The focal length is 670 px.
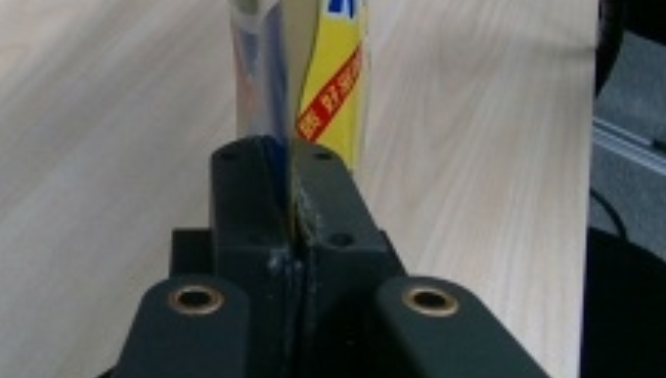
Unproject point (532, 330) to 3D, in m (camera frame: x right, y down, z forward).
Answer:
(0.067, 0.048, 0.248)

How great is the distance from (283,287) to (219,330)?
0.017m

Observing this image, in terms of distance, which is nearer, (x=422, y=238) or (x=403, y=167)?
(x=422, y=238)

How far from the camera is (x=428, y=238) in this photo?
260mm

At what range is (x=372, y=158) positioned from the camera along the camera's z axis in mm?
280

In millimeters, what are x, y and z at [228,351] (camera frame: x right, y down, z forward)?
(-10, 16, 66)

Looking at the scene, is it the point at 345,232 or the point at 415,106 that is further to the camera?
the point at 415,106

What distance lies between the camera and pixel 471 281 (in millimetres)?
254

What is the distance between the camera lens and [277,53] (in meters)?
0.120

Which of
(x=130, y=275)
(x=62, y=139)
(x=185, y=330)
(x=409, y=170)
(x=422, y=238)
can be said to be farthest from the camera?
(x=409, y=170)

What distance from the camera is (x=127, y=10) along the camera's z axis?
0.292 m

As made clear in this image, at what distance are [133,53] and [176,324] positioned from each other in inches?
8.96

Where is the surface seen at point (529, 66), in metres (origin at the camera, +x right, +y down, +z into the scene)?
(0.100, -0.064, 0.366)

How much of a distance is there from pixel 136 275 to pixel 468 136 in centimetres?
16.6

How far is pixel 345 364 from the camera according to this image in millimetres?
87

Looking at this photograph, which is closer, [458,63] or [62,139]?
[62,139]

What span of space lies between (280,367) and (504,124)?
0.847 ft

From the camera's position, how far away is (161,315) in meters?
0.070

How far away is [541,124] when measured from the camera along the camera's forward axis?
33.3 centimetres

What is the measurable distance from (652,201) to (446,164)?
50.45 inches

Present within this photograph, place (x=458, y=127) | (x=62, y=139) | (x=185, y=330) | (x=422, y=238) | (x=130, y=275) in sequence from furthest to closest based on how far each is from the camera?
(x=458, y=127), (x=422, y=238), (x=62, y=139), (x=130, y=275), (x=185, y=330)

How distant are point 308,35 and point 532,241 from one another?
0.189 metres

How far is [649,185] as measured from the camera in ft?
4.832
